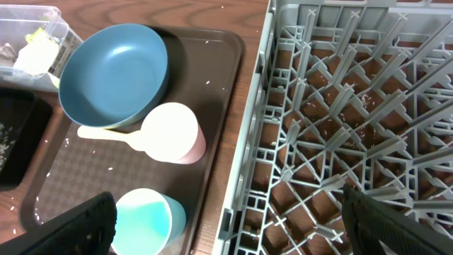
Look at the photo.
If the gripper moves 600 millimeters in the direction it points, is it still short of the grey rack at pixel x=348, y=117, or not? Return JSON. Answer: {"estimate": false}
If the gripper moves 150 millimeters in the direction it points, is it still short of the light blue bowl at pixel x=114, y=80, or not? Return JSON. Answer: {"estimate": true}
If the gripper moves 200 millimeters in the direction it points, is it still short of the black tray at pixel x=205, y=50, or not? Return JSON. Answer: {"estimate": true}
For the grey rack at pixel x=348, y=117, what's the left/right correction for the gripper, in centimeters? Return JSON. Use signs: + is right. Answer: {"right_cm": 17.9}
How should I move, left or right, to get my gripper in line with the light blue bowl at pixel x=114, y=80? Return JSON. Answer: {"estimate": "left"}
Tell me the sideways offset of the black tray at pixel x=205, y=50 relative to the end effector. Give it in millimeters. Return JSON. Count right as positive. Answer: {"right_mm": -37}
